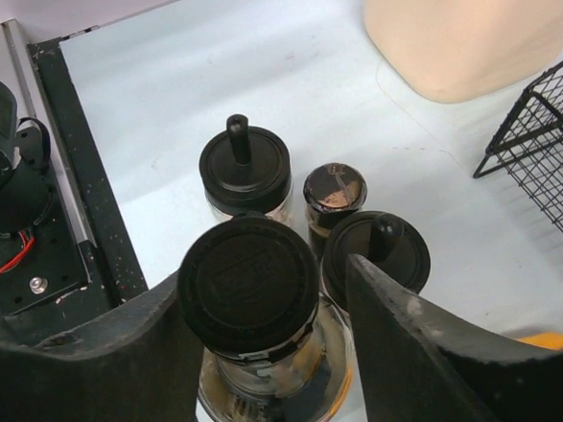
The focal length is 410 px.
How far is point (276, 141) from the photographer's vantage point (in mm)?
281

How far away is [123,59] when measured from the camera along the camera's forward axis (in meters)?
0.497

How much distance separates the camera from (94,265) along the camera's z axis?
0.356 meters

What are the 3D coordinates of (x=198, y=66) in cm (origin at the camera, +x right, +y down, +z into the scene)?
(-9.8, -16.9, 48.4)

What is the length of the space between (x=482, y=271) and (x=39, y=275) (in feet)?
1.228

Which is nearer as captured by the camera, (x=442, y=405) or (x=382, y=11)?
(x=442, y=405)

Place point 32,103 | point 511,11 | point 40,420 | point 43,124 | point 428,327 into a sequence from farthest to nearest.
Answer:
point 32,103
point 43,124
point 511,11
point 428,327
point 40,420

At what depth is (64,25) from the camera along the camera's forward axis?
0.569 metres

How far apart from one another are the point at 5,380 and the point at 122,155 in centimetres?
41.0

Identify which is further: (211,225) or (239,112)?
(239,112)

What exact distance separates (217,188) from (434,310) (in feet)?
0.639

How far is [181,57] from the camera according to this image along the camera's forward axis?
494 millimetres

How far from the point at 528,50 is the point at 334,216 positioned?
27.9 cm

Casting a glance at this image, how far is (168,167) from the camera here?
1.356ft

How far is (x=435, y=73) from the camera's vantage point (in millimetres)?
405

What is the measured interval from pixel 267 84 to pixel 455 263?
0.892 feet

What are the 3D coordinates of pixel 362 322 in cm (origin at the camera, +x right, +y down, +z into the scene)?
(2.4, 3.4, 12.4)

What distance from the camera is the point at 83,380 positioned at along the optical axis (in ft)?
0.176

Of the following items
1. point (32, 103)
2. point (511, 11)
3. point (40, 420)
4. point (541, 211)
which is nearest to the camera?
point (40, 420)

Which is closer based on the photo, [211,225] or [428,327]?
[428,327]

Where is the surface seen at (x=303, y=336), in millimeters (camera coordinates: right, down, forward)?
(5, 29, 95)

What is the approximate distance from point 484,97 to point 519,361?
45.9cm

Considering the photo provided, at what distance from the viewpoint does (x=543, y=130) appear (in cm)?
36.2
